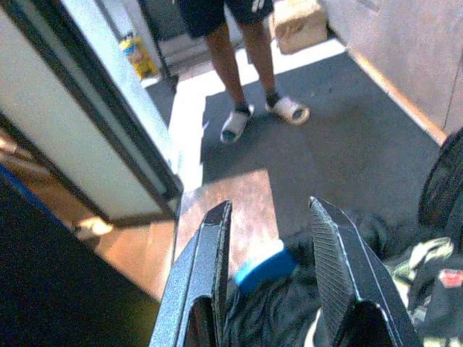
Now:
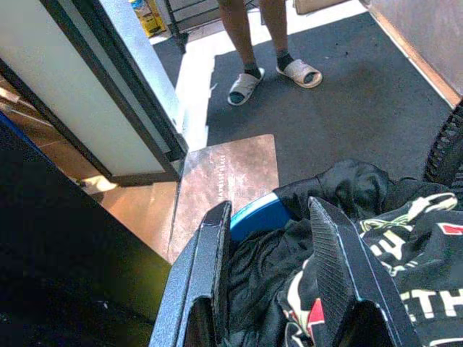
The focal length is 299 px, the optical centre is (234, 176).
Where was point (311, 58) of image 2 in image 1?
[298, 96]
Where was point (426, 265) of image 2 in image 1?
[433, 318]
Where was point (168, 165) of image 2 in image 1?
[164, 205]
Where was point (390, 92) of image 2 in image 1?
[374, 125]
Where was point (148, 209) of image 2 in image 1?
[146, 251]
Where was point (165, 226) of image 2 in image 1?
[164, 268]
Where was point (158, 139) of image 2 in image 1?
[155, 181]
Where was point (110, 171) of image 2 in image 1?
[106, 214]
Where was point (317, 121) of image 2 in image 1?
[308, 155]
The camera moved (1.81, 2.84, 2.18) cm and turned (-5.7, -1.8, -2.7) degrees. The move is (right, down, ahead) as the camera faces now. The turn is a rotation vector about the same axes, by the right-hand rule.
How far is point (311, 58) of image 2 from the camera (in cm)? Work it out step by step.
In image 1: (298, 96)
Lens distortion: small
Without the rotation = (298, 96) rotated by (5.7, 1.8, 2.7) degrees = (315, 66)
Disparity in y = 66 - 58 = 8 px, too small to triangulate
Depth by eye ~ 132.0 cm
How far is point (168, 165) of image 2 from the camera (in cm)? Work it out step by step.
In image 1: (164, 205)
Lens distortion: small
Without the rotation = (164, 205) rotated by (5.7, 1.8, 2.7) degrees = (174, 172)
Disparity in y = 172 - 165 = 7 px, too small to triangulate
Depth by eye ~ 104.3 cm
